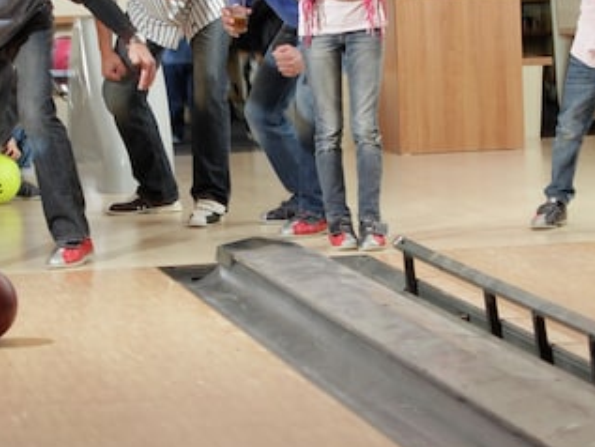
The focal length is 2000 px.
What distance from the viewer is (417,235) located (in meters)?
7.01

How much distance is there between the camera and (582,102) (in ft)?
23.2

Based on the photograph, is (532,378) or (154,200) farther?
(154,200)

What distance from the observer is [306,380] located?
4675 mm

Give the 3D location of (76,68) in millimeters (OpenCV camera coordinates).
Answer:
(-984, -688, 8871)

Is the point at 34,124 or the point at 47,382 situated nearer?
the point at 47,382

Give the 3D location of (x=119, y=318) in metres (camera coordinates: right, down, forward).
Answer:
(-0.49, 0.26, 5.55)

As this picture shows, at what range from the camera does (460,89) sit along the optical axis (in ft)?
32.7

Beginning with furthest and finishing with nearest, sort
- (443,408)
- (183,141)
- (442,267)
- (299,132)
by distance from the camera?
(183,141) > (299,132) > (442,267) > (443,408)

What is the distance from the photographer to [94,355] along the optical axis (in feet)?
16.5

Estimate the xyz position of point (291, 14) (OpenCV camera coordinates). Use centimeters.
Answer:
(-2, -72, 689)

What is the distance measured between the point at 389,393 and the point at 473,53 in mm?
5635

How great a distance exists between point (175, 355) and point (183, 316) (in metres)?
0.56

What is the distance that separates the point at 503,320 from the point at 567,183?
5.88 feet

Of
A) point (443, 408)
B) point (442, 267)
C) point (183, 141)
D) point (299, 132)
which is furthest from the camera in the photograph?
point (183, 141)

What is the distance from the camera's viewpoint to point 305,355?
5.02 meters

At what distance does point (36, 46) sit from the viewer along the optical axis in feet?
20.8

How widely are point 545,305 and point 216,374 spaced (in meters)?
0.85

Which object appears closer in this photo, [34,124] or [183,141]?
[34,124]

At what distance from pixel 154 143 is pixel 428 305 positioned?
106 inches

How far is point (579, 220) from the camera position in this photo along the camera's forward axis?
23.9 feet

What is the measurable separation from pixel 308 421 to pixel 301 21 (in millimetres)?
2424

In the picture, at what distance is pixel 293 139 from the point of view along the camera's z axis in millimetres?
7238
